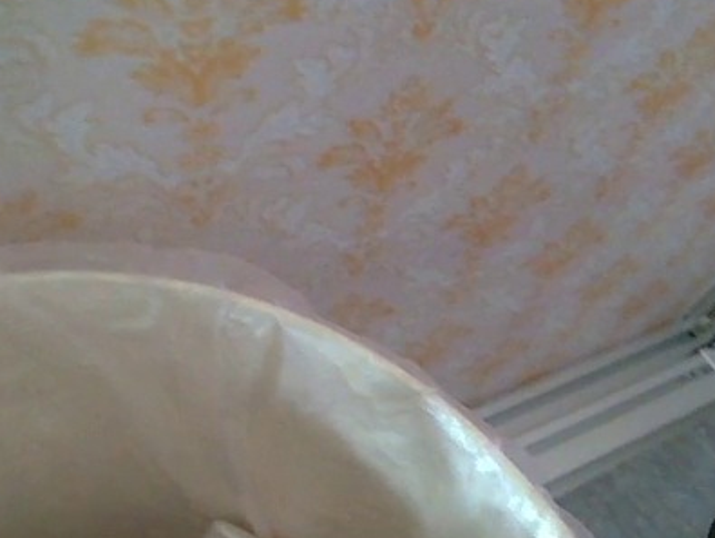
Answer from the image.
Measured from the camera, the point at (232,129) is 212 millimeters away.
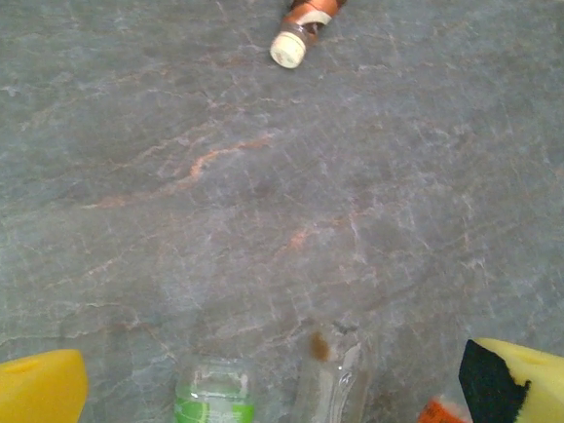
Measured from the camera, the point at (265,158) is 367 millimeters away.
